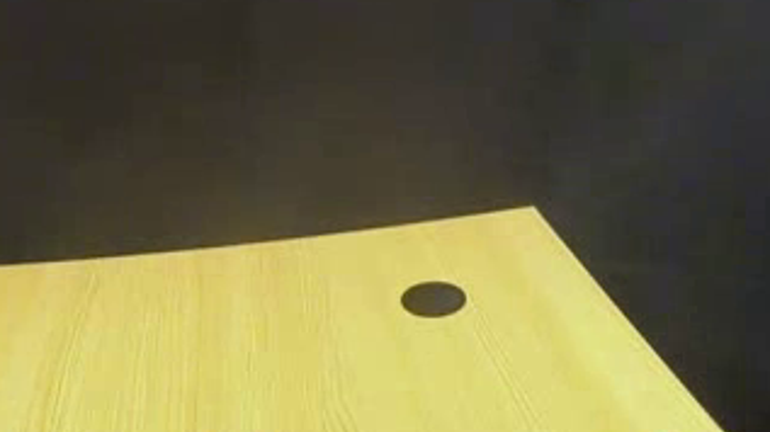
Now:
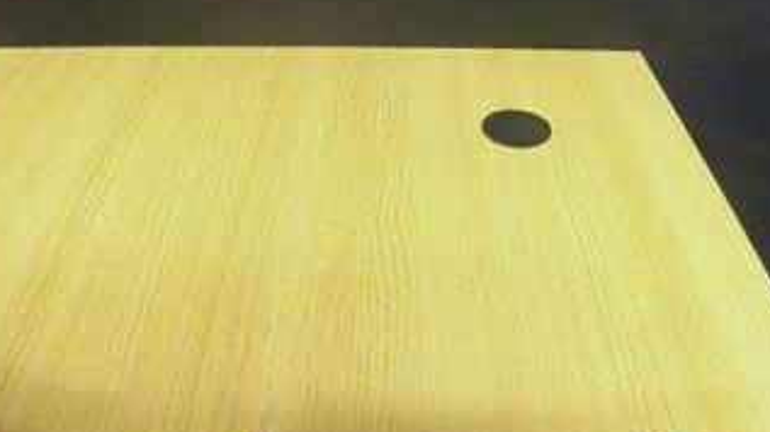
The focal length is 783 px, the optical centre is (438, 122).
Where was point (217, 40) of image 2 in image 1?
[137, 243]
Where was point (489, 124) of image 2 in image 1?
[408, 299]
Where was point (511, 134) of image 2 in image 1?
[430, 305]
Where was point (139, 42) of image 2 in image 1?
[63, 251]
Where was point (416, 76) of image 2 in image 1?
[332, 261]
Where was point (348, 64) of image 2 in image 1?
[265, 254]
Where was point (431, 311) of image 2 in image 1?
out of view
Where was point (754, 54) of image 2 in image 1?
[637, 187]
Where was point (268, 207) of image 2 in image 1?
[224, 402]
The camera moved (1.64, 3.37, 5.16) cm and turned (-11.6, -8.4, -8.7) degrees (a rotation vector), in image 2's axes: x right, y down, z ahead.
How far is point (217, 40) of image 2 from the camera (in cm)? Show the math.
Match in image 1: (137, 243)
Lens distortion: too large to triangulate
Depth: about 70.3 cm
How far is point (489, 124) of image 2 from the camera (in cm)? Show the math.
Match in image 1: (408, 299)
Lens distortion: too large to triangulate
Depth: about 61.4 cm
